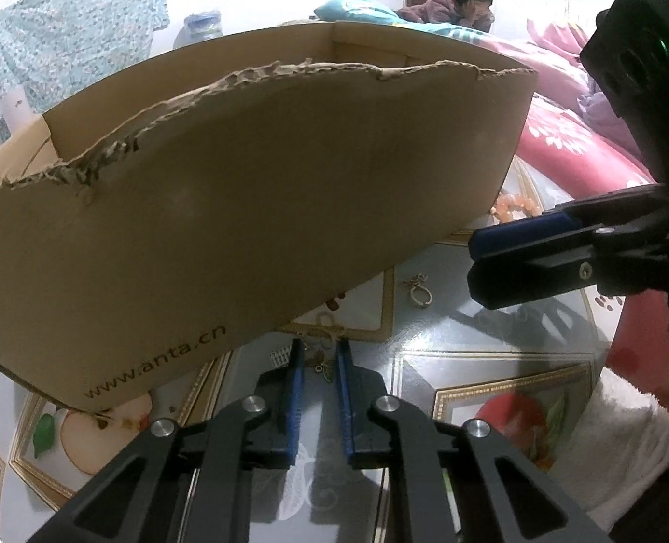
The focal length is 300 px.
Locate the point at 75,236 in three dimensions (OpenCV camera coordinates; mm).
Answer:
(-63, -9, 51)

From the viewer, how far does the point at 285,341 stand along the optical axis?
0.136 meters

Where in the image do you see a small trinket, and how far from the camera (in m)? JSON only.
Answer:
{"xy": [325, 371], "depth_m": 0.127}

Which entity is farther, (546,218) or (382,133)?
(546,218)

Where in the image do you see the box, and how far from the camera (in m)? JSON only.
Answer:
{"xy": [232, 239], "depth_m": 0.086}

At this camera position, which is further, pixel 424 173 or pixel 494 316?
pixel 494 316

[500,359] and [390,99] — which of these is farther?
[500,359]

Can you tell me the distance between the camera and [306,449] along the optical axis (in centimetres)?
10.3

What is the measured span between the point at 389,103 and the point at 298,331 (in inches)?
4.17

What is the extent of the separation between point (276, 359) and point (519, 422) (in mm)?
121

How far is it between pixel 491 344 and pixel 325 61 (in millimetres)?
301

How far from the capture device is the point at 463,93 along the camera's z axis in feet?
0.315

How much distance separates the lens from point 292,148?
0.075 metres

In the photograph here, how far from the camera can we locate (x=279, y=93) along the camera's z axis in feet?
0.201

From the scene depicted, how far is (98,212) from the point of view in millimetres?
53

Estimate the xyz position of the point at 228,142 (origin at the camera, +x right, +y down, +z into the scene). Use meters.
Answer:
(-0.025, -0.031, 0.063)

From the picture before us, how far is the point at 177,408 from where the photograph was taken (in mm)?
111

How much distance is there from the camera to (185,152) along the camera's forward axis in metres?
0.058

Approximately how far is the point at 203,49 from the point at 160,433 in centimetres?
28.1
